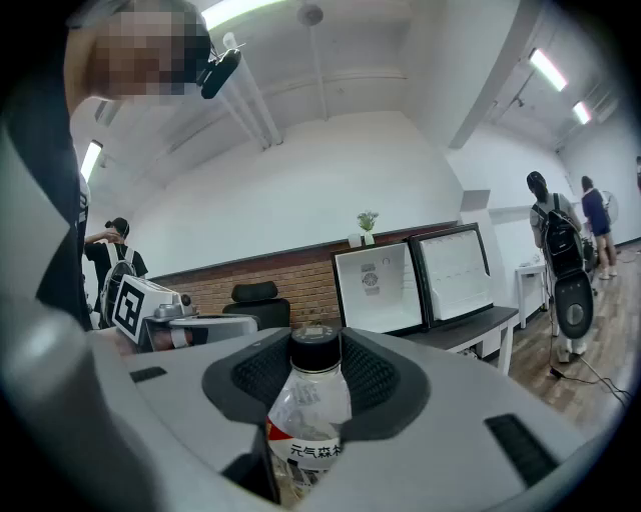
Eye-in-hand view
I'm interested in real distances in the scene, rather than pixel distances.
Please give distance of point 370,180 from point 289,209. No need to be exact. Tell me briefly. It's about 3 ft.
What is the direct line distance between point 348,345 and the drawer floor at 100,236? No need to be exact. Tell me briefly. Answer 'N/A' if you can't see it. N/A
